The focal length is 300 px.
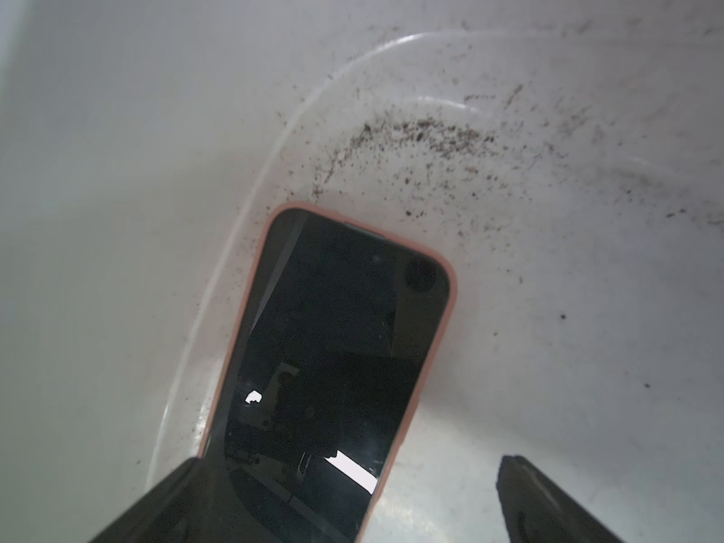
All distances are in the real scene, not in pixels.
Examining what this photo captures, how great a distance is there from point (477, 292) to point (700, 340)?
6.9cm

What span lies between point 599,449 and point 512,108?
0.113 metres

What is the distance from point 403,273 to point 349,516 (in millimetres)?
92

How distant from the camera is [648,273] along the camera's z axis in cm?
10.1

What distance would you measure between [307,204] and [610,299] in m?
0.111

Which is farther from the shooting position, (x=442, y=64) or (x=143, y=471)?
(x=143, y=471)

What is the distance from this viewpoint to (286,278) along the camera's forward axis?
119 millimetres

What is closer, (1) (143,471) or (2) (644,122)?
(2) (644,122)

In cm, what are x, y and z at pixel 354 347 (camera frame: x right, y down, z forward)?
(-0.3, 2.7, 11.4)

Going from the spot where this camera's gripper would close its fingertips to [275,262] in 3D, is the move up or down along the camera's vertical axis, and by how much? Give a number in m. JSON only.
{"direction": "up", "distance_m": 0.057}

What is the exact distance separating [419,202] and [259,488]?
0.411ft

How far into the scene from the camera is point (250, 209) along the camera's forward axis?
12.4 centimetres

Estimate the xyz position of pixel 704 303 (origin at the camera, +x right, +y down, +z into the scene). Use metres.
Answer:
(0.109, 0.010, 0.098)

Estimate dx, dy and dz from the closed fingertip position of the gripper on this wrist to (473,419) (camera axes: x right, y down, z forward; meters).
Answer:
(0.042, -0.003, 0.017)

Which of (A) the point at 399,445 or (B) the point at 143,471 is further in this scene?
(B) the point at 143,471

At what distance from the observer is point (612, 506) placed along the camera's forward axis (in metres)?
0.103

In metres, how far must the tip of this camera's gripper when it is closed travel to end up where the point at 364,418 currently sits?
0.021

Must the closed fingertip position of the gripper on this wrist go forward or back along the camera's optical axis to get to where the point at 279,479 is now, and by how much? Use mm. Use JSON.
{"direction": "forward", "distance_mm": 27}

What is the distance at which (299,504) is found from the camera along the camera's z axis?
119mm

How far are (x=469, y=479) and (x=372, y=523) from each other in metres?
0.043

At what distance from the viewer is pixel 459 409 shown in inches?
4.39

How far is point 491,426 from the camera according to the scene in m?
0.109

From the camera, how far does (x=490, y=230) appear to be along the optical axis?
0.361 feet

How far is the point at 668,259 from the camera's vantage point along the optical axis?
0.100 m

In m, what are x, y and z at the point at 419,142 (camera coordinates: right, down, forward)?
(0.021, -0.044, 0.114)
